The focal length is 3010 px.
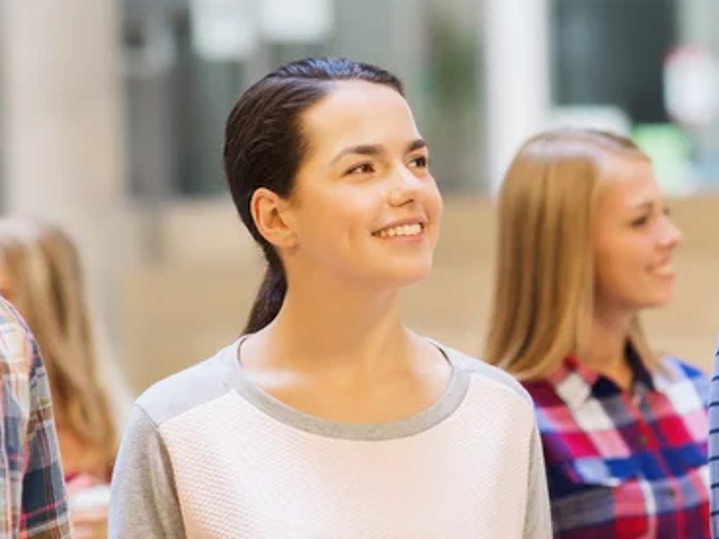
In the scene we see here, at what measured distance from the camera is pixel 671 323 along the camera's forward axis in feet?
40.1

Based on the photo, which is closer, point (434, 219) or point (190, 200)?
point (434, 219)

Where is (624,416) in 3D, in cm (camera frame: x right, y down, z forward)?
(50, 28, 565)

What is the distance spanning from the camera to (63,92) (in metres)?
15.7

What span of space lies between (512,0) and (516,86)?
2.10 feet

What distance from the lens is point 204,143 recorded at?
20796 millimetres

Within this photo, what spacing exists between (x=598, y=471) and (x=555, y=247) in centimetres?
61

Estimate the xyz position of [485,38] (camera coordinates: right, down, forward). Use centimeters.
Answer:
(89, -164, 2135)

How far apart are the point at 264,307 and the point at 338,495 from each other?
2.45ft

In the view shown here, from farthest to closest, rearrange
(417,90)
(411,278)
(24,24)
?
(417,90) → (24,24) → (411,278)

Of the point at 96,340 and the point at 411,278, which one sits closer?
the point at 411,278

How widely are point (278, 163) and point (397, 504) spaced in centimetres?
61

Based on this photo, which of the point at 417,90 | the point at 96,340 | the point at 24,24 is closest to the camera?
the point at 96,340

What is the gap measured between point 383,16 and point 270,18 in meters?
0.80

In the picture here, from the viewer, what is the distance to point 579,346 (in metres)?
5.74

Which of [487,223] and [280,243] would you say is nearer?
[280,243]

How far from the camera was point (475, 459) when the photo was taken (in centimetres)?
425

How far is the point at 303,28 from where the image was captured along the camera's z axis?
20.8 meters

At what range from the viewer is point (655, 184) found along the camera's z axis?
19.7ft

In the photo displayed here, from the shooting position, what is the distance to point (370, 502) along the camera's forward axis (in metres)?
4.10

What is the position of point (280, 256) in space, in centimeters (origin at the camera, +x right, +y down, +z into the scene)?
(-12, -2, 461)

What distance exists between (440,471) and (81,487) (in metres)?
2.50

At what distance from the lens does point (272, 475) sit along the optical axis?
13.5ft
